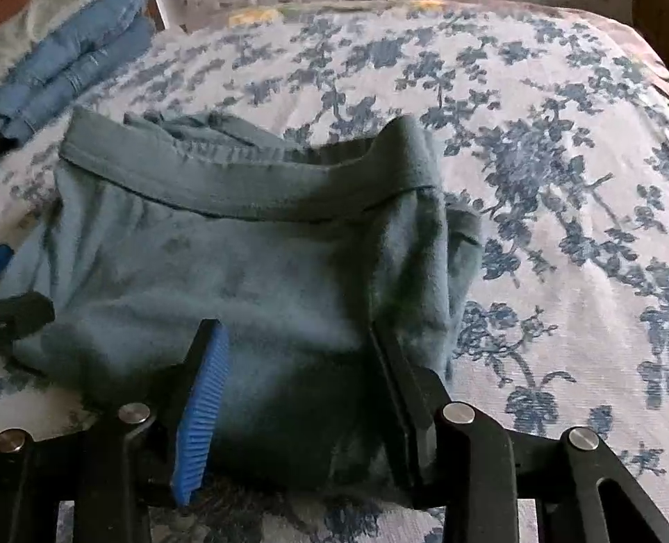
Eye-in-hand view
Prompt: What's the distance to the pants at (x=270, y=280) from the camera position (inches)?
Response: 6.6 inches

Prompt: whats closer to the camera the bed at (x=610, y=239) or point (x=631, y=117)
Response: The bed at (x=610, y=239)

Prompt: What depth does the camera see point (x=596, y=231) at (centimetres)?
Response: 18.8 centimetres

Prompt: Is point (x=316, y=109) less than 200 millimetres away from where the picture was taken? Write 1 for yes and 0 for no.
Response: 0

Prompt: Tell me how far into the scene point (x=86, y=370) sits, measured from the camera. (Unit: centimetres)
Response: 15.8 centimetres

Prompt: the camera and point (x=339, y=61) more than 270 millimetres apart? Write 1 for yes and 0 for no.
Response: 1

